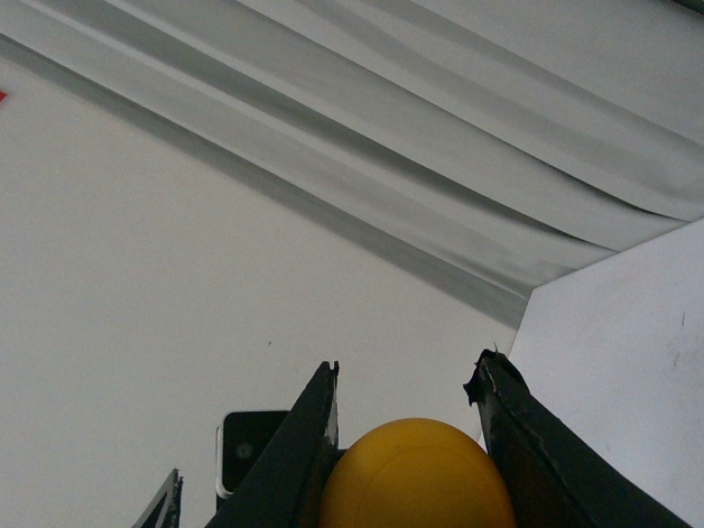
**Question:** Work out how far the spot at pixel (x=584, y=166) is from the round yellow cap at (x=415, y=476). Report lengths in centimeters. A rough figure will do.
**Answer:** ~53 centimeters

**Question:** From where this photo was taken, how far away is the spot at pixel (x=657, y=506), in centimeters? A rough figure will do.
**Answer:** 6 centimeters or so.

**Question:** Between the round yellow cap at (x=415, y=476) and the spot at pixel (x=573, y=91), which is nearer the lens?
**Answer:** I'd say the round yellow cap at (x=415, y=476).

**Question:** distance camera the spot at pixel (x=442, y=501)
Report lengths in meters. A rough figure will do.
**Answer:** 0.07 meters or so.

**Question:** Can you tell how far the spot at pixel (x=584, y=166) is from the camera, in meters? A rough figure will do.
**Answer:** 0.52 meters.

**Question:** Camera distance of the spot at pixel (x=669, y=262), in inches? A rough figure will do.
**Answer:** Close to 22 inches.

